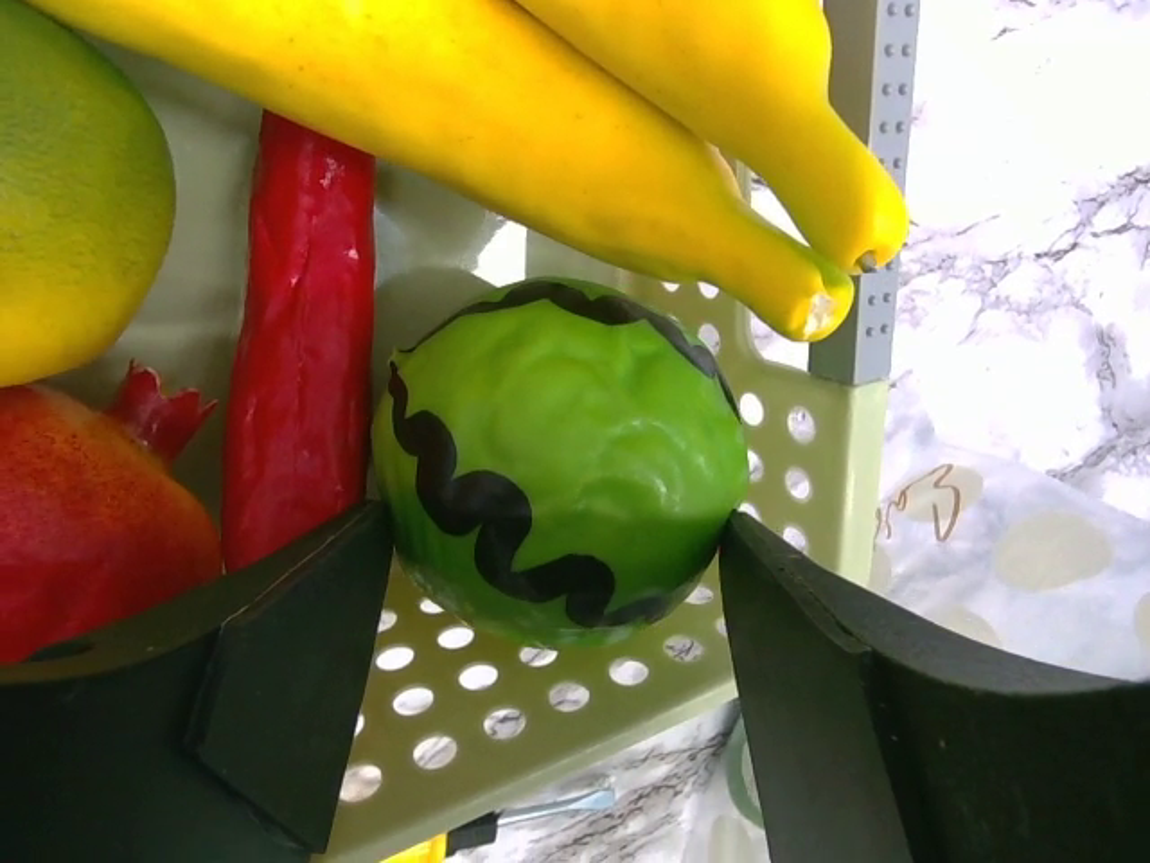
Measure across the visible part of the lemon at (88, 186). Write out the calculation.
True span: about 4.8 cm
Endpoints: (88, 44), (88, 362)
Span in pixels = 362 - 44 = 318 px
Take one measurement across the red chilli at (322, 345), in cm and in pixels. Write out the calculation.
True span: about 2.6 cm
Endpoints: (239, 342), (370, 348)
Span in pixels = sqrt((370 - 239)^2 + (348 - 342)^2) = 131 px
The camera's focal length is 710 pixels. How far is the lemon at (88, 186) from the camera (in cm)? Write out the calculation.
Depth = focal length * true span / span in pixels = 710 * 4.8 / 318 = 10.7 cm
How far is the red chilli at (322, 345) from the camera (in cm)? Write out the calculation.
Depth = focal length * true span / span in pixels = 710 * 2.6 / 131 = 14.1 cm
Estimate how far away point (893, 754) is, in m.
0.066
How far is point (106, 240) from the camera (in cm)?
10.4
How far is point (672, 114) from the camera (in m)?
0.106
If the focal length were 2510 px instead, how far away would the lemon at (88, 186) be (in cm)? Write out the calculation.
Depth = focal length * true span / span in pixels = 2510 * 4.8 / 318 = 37.9 cm
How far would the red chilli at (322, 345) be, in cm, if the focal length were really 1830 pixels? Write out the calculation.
Depth = focal length * true span / span in pixels = 1830 * 2.6 / 131 = 36.3 cm
